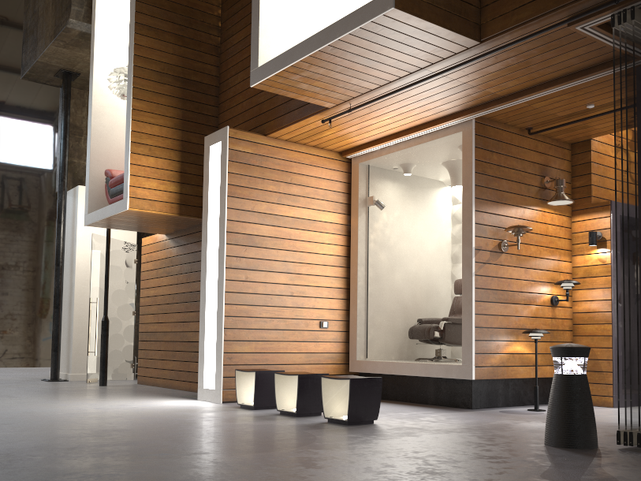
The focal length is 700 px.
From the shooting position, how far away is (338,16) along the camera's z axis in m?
7.25

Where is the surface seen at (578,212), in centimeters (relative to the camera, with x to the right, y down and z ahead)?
(302, -33, 815)

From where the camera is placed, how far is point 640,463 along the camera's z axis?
3.95m

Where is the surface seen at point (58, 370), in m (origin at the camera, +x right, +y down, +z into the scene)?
(-4.23, 2.10, 11.28)

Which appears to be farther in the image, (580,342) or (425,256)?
(425,256)

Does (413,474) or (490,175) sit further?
(490,175)

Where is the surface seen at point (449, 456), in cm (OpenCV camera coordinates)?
(79, 131, 414)

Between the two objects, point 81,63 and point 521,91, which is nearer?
point 521,91

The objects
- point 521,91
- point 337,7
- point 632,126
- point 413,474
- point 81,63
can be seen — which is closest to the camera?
point 413,474

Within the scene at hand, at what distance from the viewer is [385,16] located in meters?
5.24

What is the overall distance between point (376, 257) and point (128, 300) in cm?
499

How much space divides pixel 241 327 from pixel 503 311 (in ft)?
9.40

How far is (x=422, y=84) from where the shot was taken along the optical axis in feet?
21.5

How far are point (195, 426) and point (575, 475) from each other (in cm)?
304

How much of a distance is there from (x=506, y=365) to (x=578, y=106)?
2.73 meters

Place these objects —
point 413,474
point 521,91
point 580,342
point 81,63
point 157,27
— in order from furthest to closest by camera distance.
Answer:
point 81,63, point 157,27, point 580,342, point 521,91, point 413,474

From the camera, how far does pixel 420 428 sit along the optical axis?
549 centimetres

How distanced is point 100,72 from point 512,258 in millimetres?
6186

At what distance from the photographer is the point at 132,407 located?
700cm

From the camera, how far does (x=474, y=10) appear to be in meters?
5.64

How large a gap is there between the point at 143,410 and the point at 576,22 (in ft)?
16.6

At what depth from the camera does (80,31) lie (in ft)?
33.9

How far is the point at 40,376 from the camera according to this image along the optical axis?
12548 millimetres
